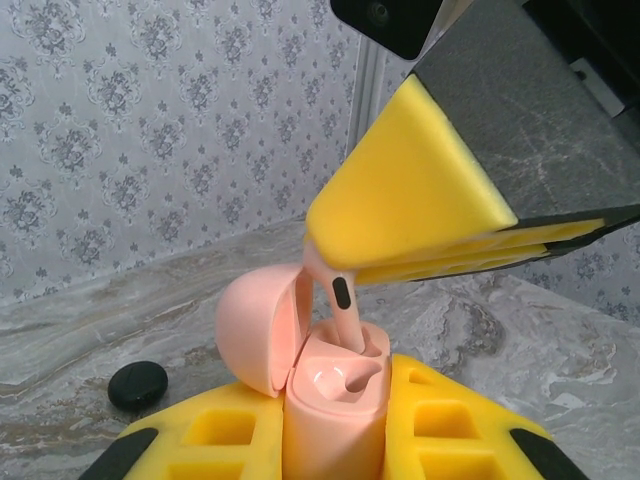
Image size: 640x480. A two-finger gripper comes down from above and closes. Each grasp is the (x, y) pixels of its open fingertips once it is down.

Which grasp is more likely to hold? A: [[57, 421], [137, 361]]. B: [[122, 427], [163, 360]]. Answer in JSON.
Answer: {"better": "B", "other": "slips"}

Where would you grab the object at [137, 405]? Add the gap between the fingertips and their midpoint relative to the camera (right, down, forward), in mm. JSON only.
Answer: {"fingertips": [[95, 401], [179, 380]], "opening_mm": 71, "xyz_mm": [-163, 137, 355]}

